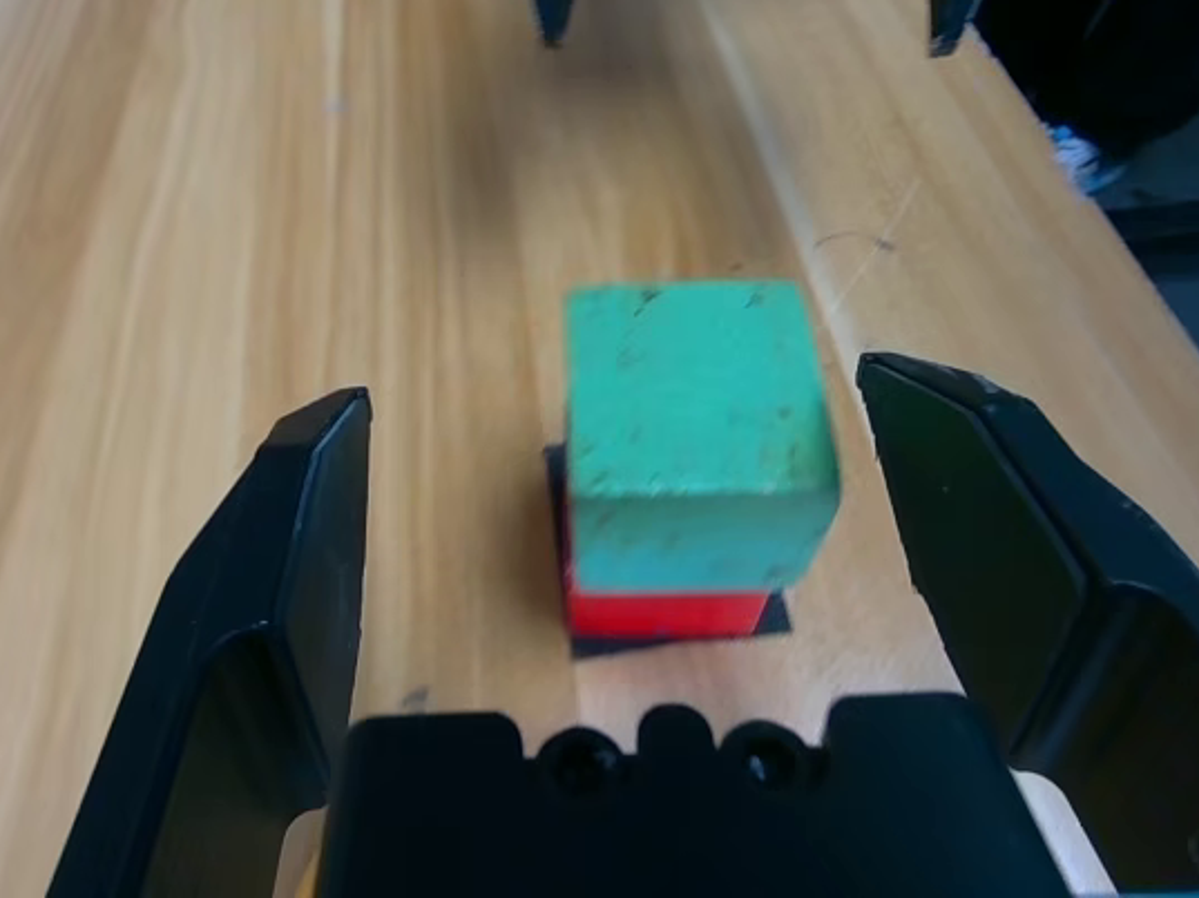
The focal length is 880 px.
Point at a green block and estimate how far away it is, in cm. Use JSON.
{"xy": [704, 490], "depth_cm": 13.2}
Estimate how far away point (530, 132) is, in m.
0.301
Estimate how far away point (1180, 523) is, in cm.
20.2
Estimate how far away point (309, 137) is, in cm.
30.8
